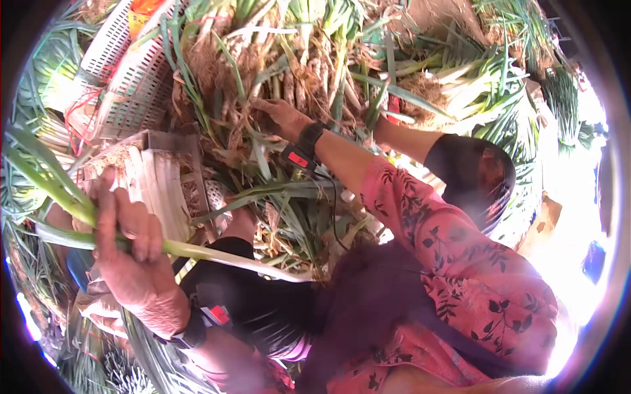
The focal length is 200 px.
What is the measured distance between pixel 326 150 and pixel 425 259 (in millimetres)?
240

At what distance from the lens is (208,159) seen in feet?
2.053

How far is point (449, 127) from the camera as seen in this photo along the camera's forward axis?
0.561 meters

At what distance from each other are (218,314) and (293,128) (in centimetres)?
33.4

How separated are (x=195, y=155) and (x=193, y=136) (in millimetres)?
52

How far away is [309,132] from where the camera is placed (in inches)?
14.01

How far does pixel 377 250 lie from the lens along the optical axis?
1.385 feet

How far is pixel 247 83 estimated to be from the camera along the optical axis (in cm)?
43.2

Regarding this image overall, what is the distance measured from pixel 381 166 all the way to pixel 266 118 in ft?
0.883

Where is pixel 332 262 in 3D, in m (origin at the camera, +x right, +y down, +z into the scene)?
(0.071, 0.200, 0.548)

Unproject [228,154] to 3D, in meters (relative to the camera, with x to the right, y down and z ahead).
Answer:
(-0.240, -0.114, 0.576)

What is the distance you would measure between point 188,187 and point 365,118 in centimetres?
64.4

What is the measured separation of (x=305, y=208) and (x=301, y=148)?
0.820 ft

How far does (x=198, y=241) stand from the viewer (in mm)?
427

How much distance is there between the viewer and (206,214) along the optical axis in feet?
1.521

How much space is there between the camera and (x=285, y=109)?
14.28 inches

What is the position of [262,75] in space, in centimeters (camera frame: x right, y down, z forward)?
(-10.3, -26.7, 39.9)

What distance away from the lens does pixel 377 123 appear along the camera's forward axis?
0.546 m
